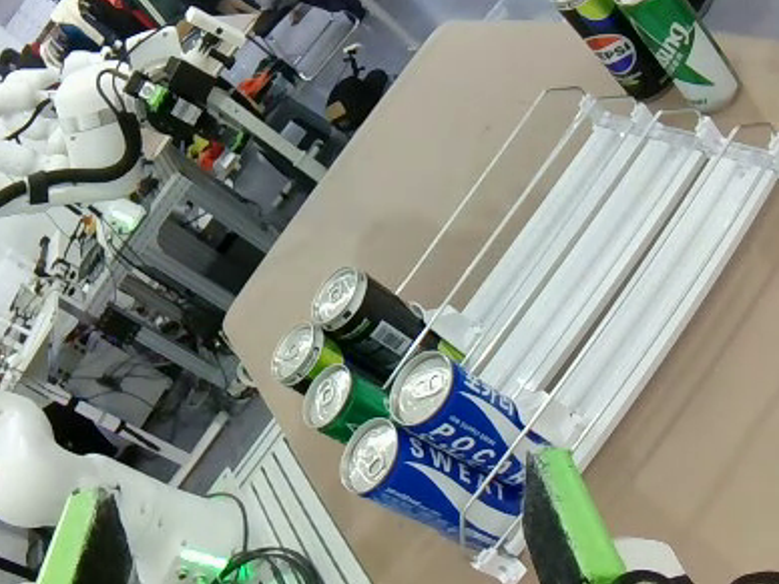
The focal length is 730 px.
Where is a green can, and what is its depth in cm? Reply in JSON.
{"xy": [340, 402], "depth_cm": 51.0}
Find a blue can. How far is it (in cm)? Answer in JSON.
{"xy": [442, 406], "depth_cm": 43.4}
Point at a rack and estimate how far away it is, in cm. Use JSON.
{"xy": [643, 201], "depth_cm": 58.1}
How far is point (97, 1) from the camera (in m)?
3.71
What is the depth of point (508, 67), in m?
0.88
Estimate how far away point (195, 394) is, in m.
3.26
